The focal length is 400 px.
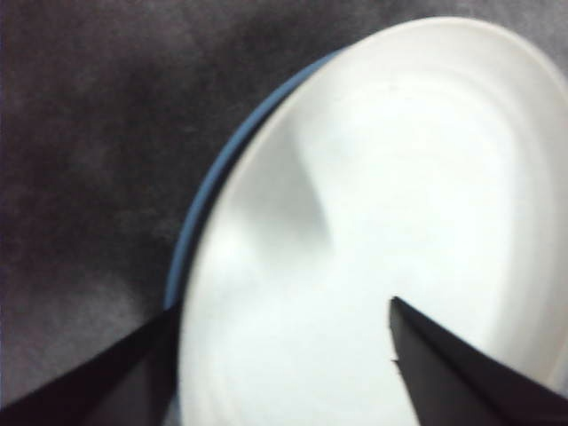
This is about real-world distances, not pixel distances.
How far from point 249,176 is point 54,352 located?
0.09 meters

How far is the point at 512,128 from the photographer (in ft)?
0.61

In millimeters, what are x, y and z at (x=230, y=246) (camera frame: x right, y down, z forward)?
(-21, 11, 140)

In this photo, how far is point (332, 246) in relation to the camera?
171 mm

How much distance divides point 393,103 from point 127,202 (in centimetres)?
11.2

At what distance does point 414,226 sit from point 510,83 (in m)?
0.07

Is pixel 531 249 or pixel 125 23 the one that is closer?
pixel 125 23

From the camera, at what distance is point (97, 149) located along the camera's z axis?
132 mm

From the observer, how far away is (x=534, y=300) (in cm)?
21.1

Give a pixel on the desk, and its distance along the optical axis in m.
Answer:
(80, 132), 0.129 m

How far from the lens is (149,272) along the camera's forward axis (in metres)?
0.14

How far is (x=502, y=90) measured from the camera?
0.583 feet

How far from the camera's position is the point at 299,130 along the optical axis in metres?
0.15

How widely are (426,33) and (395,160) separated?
52 millimetres

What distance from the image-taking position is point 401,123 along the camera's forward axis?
0.17m

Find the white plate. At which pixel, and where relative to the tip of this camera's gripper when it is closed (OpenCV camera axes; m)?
(399,177), offset (0.048, -0.046, 0.058)

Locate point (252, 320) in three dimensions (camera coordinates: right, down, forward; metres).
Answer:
(-0.015, 0.041, 0.154)

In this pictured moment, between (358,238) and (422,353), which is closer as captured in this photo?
(422,353)

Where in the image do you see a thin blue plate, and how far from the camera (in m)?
(199, 204), 0.142 m
